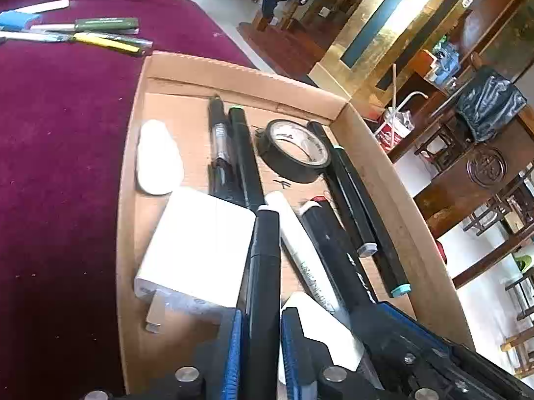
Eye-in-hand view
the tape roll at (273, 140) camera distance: 21.8 centimeters
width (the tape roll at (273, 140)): 5.5 centimeters
